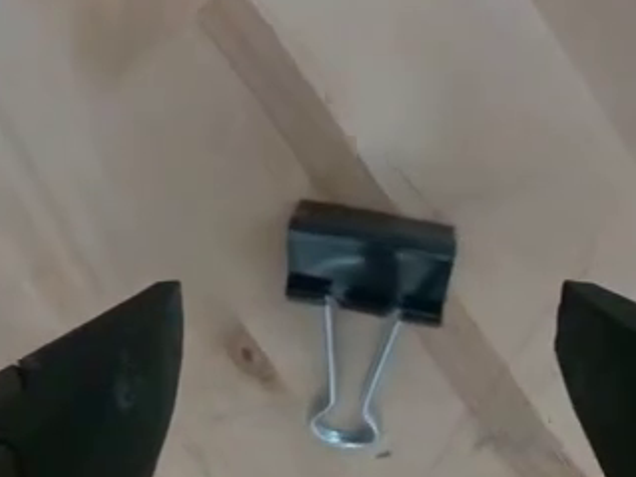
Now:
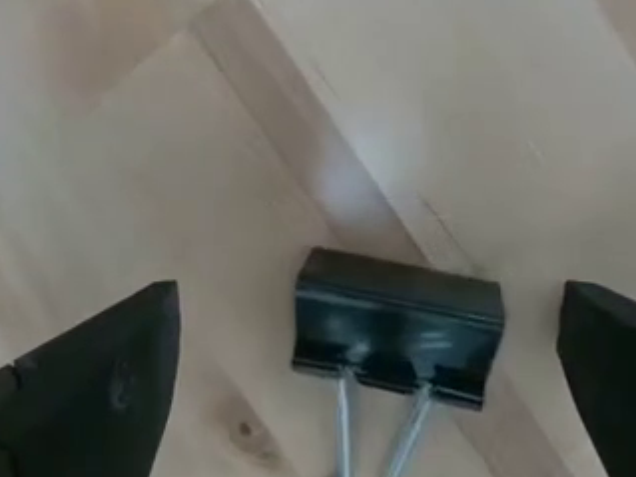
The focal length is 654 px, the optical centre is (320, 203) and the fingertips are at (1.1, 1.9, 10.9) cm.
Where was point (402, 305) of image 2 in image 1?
[376, 245]
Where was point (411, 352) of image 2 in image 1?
[383, 282]
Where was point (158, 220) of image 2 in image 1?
[171, 183]
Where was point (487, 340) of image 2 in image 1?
[442, 268]
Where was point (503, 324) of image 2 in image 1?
[456, 257]
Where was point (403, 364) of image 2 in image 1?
[378, 292]
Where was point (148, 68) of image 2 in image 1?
[163, 53]
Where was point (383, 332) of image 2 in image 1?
[361, 267]
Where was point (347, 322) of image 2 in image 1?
[331, 260]
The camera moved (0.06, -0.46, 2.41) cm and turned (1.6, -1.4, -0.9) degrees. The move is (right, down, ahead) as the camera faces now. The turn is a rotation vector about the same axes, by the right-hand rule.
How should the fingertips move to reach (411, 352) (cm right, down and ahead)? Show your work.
Match in image 1: (383, 282)
Lens distortion: small
Corrected for the turn = (383, 282) rotated by (-1.6, 1.4, 0.9) degrees = (398, 302)
Parallax in y = 302 − 352 = -50 px
Pixels from centre = 302 − 203 = 99 px
Depth = (focal length × move down − pixels from centre × move ahead) / parallax = (654 × (-0.46) − 99 × 2.41) / (-50) = (-300.84 − 238.59) / (-50) = -539.43 / (-50) = 10.8 cm
Right of the camera = (x − centre x) × depth / focal length = (411 − 320) × 10.8 / 654 = 1.5 cm
Down from the camera = (y − centre y) × depth / focal length = (352 − 203) × 10.8 / 654 = 2.5 cm
Offset = (right, down, depth) − fingertips = (1.5, 2.5, 10.8) − (1.1, 1.9, 10.9) = (0.4, 0.6, -0.1) cm
Would the fingertips close on that exact spot? yes
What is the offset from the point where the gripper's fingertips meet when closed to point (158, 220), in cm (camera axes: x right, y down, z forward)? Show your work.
Match in image 1: (171, 183)
Lens distortion: small
Corrected for the turn = (171, 183) rotated by (-1.6, 1.4, 0.9) degrees = (188, 199)
Parallax in x = 188 − 158 = 30 px
Pixels from centre = 188 − 320 = -132 px
Depth = (focal length × move right − pixels from centre × move ahead) / parallax = (654 × 0.06 − (-132) × 2.41) / 30 = (39.24 − (-318.12)) / 30 = 357.36 / 30 = 11.9 cm
Right of the camera = (x − centre x) × depth / focal length = (158 − 320) × 11.9 / 654 = -2.9 cm
Down from the camera = (y − centre y) × depth / focal length = (220 − 203) × 11.9 / 654 = 0.3 cm
Offset = (right, down, depth) − fingertips = (-2.9, 0.3, 11.9) − (1.1, 1.9, 10.9) = (-4.0, -1.6, 1.0) cm
Would the fingertips close on that exact spot? maybe
